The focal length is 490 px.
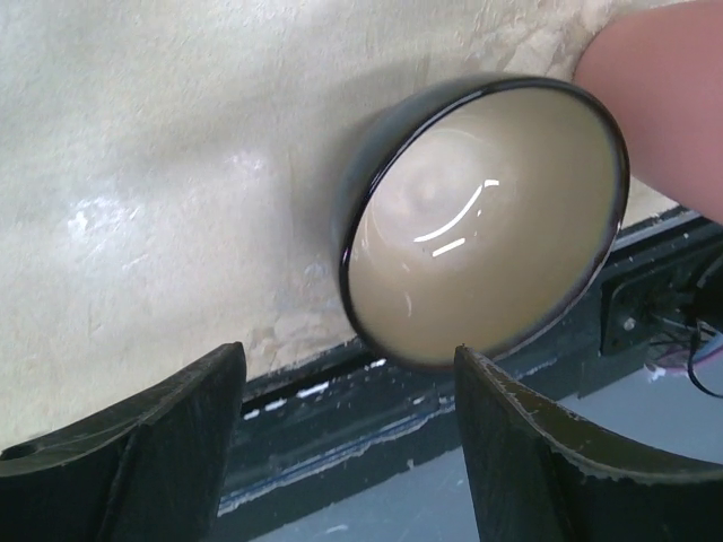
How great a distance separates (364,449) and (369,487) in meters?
0.04

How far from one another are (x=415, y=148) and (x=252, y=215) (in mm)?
80

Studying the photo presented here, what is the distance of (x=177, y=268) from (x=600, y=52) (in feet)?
0.71

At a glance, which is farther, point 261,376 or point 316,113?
point 261,376

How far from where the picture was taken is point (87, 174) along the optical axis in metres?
0.18

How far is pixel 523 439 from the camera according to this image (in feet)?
0.27

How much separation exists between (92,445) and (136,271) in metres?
0.15

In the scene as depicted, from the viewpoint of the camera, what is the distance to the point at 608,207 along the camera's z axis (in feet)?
0.66

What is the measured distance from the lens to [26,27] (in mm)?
155

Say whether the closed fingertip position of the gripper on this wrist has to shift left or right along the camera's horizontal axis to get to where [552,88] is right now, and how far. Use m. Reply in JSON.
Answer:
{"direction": "right", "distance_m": 0.067}

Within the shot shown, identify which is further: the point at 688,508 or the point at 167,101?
the point at 167,101

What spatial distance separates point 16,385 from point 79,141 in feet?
0.39

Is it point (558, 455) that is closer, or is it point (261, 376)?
point (558, 455)

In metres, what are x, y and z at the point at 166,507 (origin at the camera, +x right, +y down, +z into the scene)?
(-0.036, 0.044, 0.090)

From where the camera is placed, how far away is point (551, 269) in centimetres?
22.2

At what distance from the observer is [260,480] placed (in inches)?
11.88

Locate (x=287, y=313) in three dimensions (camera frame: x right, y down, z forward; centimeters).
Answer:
(-3.8, 2.2, 25.0)

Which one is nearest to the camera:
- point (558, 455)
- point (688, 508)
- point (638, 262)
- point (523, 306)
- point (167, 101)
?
point (688, 508)

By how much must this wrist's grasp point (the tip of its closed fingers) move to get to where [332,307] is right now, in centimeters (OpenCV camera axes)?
(-1.1, -0.6, 11.1)

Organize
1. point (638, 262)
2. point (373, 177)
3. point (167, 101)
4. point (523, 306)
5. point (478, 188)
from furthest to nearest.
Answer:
point (638, 262)
point (478, 188)
point (523, 306)
point (167, 101)
point (373, 177)

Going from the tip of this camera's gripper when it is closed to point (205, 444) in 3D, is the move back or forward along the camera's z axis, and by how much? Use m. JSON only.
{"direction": "back", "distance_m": 0.038}

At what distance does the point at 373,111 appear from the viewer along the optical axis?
0.21 meters

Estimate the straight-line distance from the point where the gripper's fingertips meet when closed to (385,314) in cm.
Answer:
5.6

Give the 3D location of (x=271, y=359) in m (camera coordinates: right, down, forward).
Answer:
(-0.048, 0.048, 0.263)

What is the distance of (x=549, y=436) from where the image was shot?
79 millimetres

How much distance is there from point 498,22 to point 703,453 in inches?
22.75

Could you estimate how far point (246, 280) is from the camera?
0.23 m
